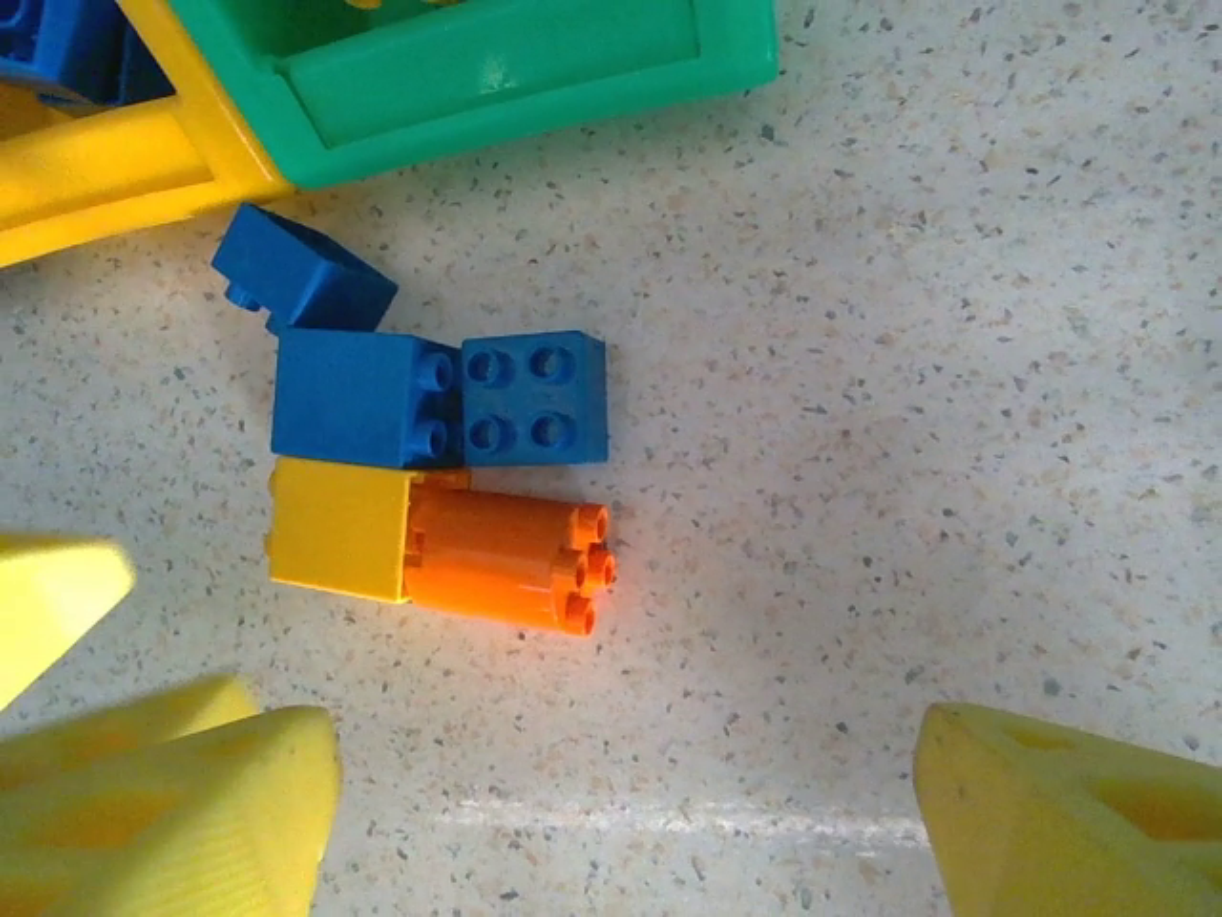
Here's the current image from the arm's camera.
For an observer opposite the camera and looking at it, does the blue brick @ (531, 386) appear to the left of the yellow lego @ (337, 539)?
yes
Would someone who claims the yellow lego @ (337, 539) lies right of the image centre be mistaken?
yes
